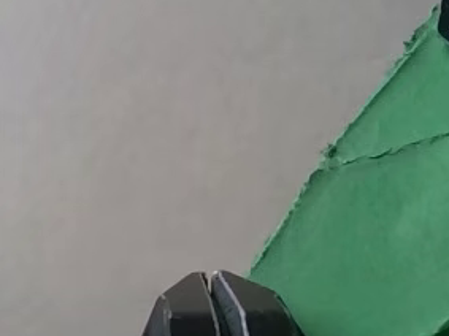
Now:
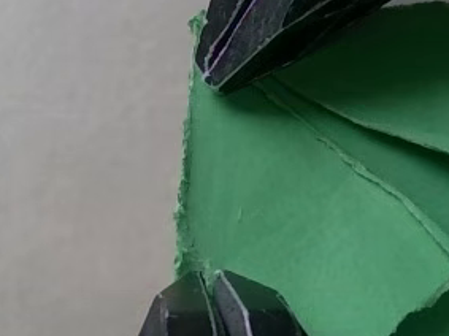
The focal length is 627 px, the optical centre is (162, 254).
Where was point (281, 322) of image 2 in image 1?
on the gripper
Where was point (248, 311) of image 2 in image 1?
on the gripper
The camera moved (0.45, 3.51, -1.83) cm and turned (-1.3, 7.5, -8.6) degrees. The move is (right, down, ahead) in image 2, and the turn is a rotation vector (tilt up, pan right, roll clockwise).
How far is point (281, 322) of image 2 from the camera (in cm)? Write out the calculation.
Same point in image 1: it moves with the camera, so can't triangulate
Estimated depth ≈ 8.1 cm
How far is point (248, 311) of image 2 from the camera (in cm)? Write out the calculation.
Same point in image 1: it moves with the camera, so can't triangulate
Estimated depth ≈ 8.2 cm
